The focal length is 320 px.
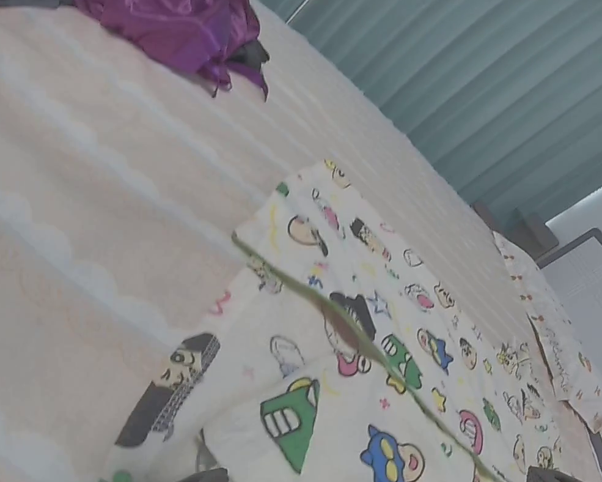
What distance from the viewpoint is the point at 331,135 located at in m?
0.520

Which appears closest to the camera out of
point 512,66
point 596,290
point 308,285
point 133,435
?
point 133,435

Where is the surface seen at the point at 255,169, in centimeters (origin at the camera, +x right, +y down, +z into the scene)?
(-4.2, -6.5, 29.9)

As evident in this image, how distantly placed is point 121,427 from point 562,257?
1.692m

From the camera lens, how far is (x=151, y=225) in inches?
7.35

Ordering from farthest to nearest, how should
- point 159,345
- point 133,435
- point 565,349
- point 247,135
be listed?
point 565,349 → point 247,135 → point 159,345 → point 133,435

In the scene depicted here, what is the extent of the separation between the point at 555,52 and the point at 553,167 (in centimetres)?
59.3

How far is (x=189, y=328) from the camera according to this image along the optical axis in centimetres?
15.5

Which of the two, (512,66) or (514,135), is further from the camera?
(514,135)

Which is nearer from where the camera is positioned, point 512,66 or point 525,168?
point 512,66

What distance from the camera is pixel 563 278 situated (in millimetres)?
1110

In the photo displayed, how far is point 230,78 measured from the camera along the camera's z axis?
379 millimetres

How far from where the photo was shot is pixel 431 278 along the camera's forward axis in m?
0.386

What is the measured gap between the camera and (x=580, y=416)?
587 mm

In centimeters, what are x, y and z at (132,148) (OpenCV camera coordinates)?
(-11.8, -6.7, 21.8)

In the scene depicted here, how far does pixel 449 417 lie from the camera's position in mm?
222

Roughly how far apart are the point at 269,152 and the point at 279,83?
252 millimetres

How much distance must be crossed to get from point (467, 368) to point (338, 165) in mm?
319

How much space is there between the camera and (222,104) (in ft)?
1.145

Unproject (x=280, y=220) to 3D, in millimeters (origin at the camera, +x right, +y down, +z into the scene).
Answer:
(-16, -15, 244)

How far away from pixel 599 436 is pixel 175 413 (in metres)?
1.191

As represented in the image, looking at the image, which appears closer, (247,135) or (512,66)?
(247,135)

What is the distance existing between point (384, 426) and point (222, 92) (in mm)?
379
